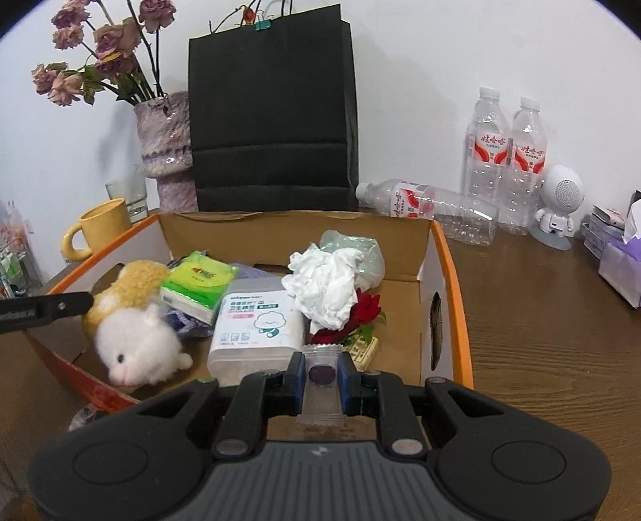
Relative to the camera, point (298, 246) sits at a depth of 0.308 m.
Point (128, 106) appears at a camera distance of 0.509 m.
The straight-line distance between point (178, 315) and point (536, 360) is 0.301 m.
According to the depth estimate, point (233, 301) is 0.214 m from the camera.
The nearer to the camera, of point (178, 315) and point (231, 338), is point (231, 338).
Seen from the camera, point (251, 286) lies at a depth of 0.229 m.
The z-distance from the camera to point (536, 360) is 0.204 m.
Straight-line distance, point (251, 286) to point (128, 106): 0.670 m.
